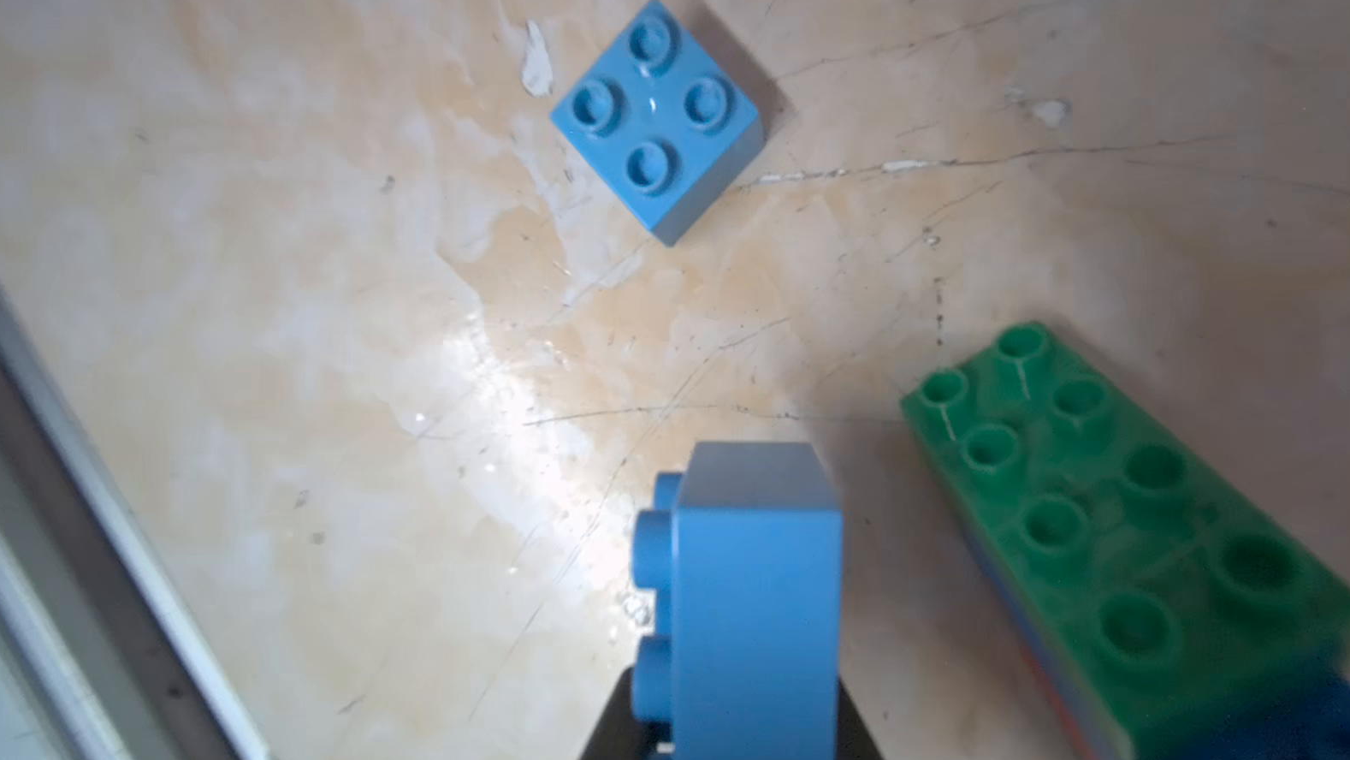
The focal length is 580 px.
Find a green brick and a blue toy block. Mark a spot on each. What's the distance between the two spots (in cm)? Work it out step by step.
Green brick: pixel (1181, 604), depth ≈ 7.7 cm
Blue toy block: pixel (657, 120), depth ≈ 11.7 cm
Difference in the image plane ≈ 10.8 cm
Depth difference = 11.7 - 7.7 = 4.0 cm
Distance = √(difference in the image plane² + depth difference²) = √(10.8² + 4.0²) = 11.5 cm
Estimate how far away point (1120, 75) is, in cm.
12.5
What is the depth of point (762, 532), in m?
0.067
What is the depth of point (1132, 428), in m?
0.092
